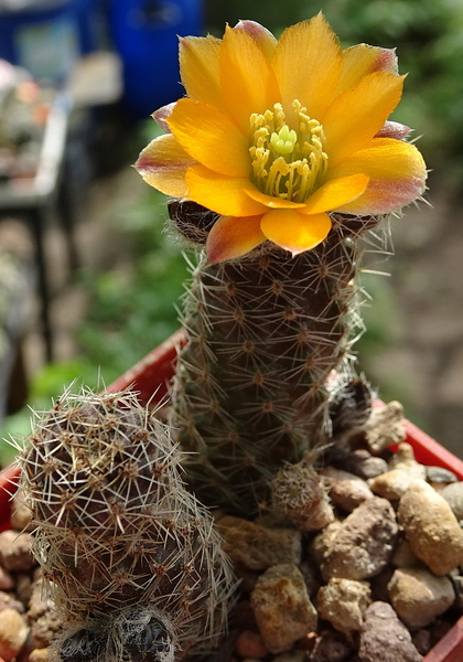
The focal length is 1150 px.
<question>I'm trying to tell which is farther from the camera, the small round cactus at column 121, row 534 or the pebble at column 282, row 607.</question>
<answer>The pebble.</answer>
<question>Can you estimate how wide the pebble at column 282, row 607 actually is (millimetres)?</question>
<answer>About 9 mm.</answer>
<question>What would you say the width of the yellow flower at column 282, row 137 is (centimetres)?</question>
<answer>About 3.8 cm.</answer>
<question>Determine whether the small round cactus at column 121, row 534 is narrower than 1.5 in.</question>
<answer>Yes.</answer>
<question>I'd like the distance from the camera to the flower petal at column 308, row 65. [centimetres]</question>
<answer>About 16.7 cm.</answer>
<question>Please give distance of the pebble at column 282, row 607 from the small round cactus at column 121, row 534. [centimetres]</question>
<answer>About 3.7 cm.</answer>
